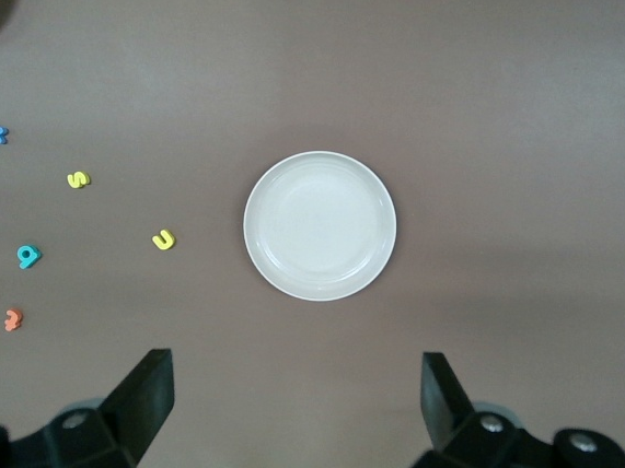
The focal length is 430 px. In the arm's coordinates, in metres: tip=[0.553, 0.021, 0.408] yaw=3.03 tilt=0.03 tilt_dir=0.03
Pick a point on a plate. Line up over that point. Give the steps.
Plate: pixel (320, 219)
Where the gripper would land: (326, 215)
Offset right in the image ≈ -0.009 m
Offset up in the image ≈ -0.006 m
Image right, in the arm's axes = (cos(yaw), sin(yaw)) = (cos(3.03), sin(3.03)) = (-0.994, 0.111)
Image up, in the arm's axes = (-sin(yaw), cos(yaw)) = (-0.111, -0.994)
Move = offset right * image right + offset up * image up = -0.009 * (-0.994, 0.111) + (-0.006) * (-0.111, -0.994) = (0.010, 0.005) m
New position = tip + move = (0.553, 0.021) + (0.010, 0.005) = (0.563, 0.026) m
Length of the move = sqrt(0.010^2 + 0.005^2) = 0.011 m
Lined up to begin with (within 0.02 m)? 0.011 < 0.02, so yes
